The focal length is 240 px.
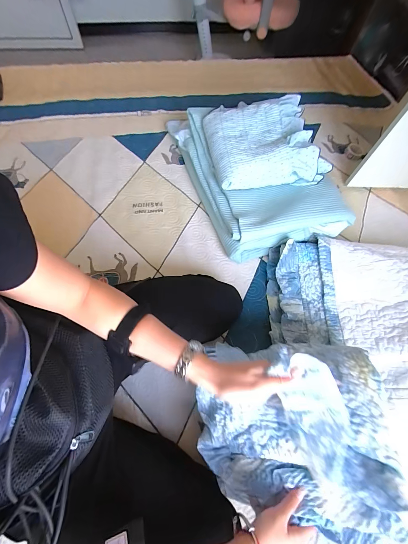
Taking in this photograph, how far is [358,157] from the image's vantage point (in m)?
0.852

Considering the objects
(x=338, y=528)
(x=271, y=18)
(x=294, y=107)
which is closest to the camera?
(x=338, y=528)

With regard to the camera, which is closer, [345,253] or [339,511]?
[339,511]

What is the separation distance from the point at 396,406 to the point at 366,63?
59.04 inches

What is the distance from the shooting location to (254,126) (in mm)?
681

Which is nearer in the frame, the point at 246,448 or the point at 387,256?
the point at 246,448

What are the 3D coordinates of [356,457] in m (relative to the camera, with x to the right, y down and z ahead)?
(0.219, 0.267, 0.347)

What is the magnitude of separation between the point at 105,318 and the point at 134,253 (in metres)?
0.386

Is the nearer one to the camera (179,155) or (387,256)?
(387,256)

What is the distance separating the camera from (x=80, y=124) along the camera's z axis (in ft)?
2.927

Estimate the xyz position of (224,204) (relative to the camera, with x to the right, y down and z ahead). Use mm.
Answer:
(56, -187, 669)

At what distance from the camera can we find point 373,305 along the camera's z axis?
1.898ft

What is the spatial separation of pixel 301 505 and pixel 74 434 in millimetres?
353

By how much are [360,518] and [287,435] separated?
0.433 feet

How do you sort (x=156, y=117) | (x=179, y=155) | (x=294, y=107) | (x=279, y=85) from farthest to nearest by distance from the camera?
(x=279, y=85) → (x=156, y=117) → (x=179, y=155) → (x=294, y=107)

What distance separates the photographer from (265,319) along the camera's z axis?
625 mm

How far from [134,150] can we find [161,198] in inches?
9.75

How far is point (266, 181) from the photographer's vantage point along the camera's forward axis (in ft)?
2.254

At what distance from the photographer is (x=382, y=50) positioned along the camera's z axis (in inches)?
42.69

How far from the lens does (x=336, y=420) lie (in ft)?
0.952

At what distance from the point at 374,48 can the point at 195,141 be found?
1.059 meters

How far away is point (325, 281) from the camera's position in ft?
1.999

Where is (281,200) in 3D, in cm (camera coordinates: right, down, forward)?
(21.8, -20.2, 68.3)
